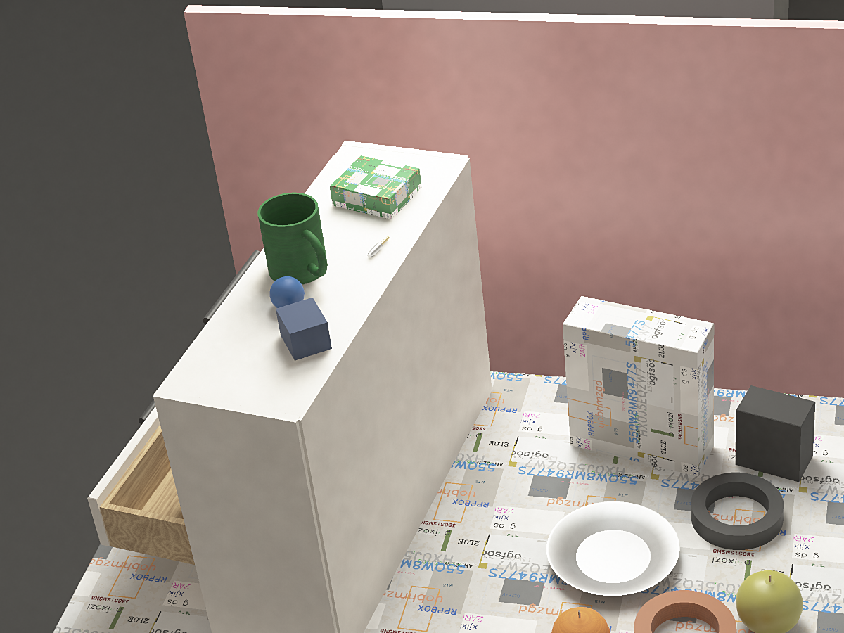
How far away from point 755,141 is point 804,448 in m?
0.42

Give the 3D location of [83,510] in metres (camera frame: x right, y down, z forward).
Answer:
(-0.656, 0.376, 3.418)

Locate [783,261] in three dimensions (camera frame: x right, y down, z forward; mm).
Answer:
(494, -75, 2411)

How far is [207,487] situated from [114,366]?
191.7 centimetres

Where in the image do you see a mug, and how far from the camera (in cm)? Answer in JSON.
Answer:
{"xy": [292, 237], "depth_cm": 194.4}

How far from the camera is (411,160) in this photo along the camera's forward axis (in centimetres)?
217.0

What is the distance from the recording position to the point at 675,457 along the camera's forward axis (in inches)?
86.79

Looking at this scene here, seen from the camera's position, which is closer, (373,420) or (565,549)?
(373,420)

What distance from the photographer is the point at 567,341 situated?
85.44 inches

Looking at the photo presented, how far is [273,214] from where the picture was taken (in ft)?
6.54

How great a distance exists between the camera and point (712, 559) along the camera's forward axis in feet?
6.86

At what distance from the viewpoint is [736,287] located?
245.6cm

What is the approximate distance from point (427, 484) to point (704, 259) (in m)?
0.54

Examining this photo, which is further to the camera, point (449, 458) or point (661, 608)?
point (449, 458)

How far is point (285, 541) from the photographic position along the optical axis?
1.91 m

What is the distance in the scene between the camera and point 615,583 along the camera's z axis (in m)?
2.07

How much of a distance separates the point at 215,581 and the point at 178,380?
271 mm

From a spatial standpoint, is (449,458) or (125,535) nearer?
(125,535)
